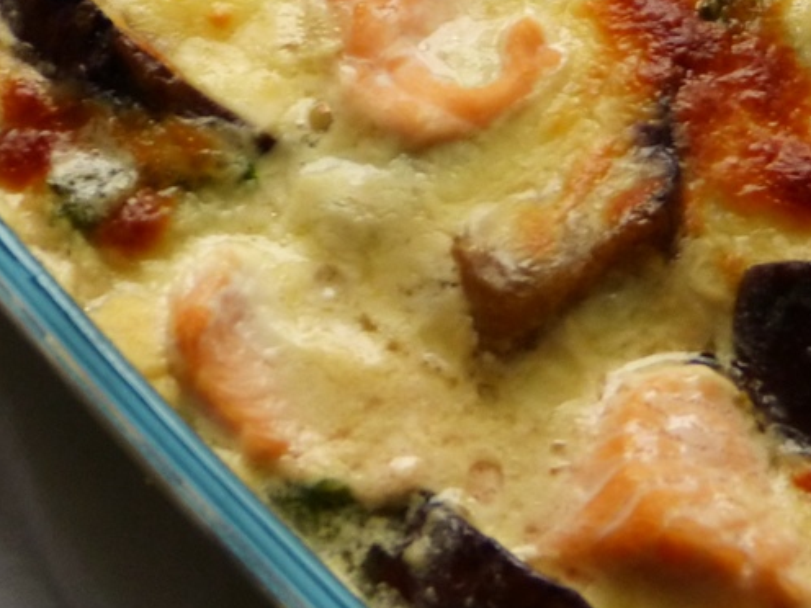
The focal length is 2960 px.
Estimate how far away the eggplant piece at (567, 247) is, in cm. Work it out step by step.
Edges: (467, 300), (681, 172)
Actual size ≈ 3.7 cm
Size in the image = √((681 - 467)² + (300 - 172)²) = 249 px
Distance from the camera = focal length · actual size / size in the image = 2960 · 3.7 / 249 = 44.0 cm
